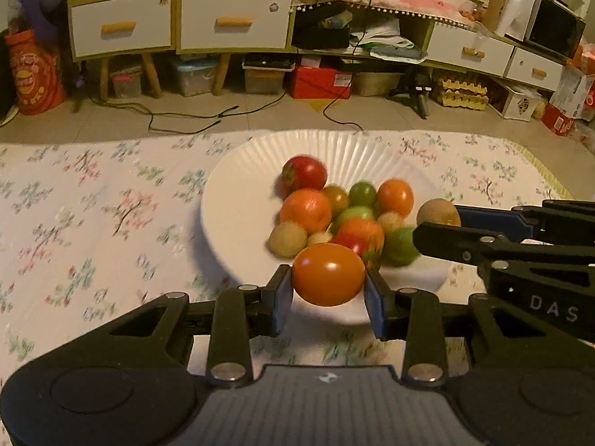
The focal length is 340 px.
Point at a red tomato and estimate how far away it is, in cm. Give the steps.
Pixel: (301, 171)
Edges: (281, 174), (326, 171)
Size in the image = sqrt((326 - 281)**2 + (174 - 171)**2) = 45 px
True size ~ 3.9 cm
Depth = focal length * true size / size in the image = 340 * 3.9 / 45 = 29.5 cm
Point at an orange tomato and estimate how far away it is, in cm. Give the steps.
Pixel: (306, 207)
Edges: (285, 200), (331, 220)
Size in the image = sqrt((331 - 285)**2 + (220 - 200)**2) = 50 px
True size ~ 3.9 cm
Depth = focal length * true size / size in the image = 340 * 3.9 / 50 = 26.5 cm
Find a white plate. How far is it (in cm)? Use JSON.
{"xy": [241, 203], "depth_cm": 26.8}
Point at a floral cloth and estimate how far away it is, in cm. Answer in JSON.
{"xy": [87, 231], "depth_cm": 24.1}
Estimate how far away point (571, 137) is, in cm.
157.4
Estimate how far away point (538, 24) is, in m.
1.150
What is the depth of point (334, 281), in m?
0.136
